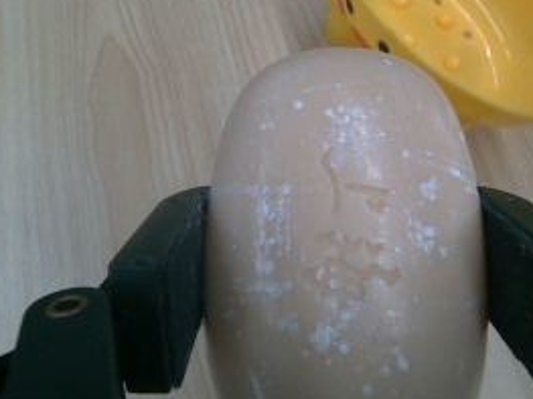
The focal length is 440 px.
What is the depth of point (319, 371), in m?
0.066
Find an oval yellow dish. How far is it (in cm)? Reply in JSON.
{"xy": [477, 15], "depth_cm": 19.8}
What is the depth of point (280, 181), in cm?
7.4
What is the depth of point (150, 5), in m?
0.214
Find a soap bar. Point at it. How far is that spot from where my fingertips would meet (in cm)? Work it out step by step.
Where the fingertips would meet: at (340, 221), depth ≈ 11.2 cm
Soap bar: at (345, 260), depth ≈ 6.9 cm
Ahead = object depth - fingertip depth = 6.9 - 11.2 = -4.3 cm
Right of the fingertips ≈ -0.3 cm
Down from the fingertips ≈ 0.4 cm
Straight-line distance = sqrt(ahead^2 + right^2 + down^2) = sqrt((-4.3)^2 + (-0.3)^2 + 0.4^2) = 4.3 cm
